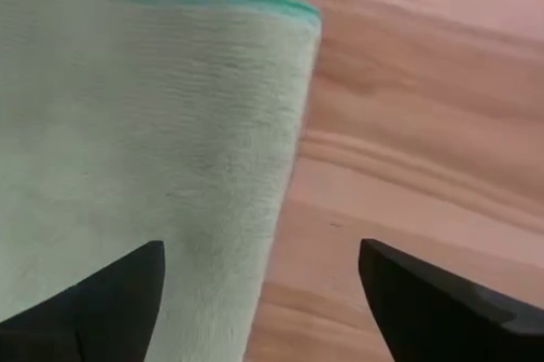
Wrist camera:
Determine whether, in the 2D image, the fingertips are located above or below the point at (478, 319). Above
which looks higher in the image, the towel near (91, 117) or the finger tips The towel near (91, 117)
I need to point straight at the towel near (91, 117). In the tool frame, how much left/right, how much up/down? Left: 7.0 centimeters; up: 3.5 centimeters
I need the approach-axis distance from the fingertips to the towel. 5.2 centimeters
